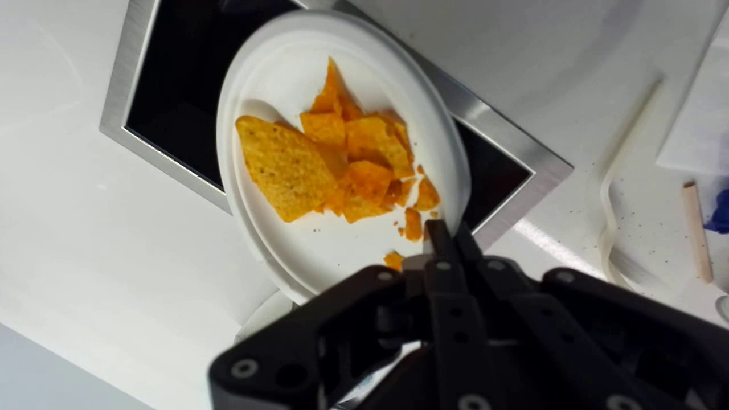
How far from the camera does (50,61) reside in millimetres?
305

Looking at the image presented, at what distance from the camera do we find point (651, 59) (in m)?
0.220

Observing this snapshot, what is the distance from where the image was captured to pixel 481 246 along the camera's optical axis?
11.98 inches

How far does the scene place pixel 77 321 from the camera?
18.95 inches

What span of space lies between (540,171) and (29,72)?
0.375 m

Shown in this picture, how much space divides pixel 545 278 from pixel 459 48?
160mm

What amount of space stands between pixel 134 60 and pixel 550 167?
0.942ft

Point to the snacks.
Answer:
(370,142)

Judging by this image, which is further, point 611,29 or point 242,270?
point 242,270

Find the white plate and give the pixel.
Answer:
(335,243)

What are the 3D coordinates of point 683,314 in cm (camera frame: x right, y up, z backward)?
(7.9, -2.7, -10.5)

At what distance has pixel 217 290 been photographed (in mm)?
398

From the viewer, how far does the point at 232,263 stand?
375 millimetres

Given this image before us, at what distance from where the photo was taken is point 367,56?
0.501ft

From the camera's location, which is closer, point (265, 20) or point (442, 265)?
point (442, 265)

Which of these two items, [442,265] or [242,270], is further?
[242,270]

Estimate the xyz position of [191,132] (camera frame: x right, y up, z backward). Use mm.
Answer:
(-133, 56, -316)

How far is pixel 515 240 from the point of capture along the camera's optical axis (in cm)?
29.7

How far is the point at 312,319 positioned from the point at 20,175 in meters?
0.408
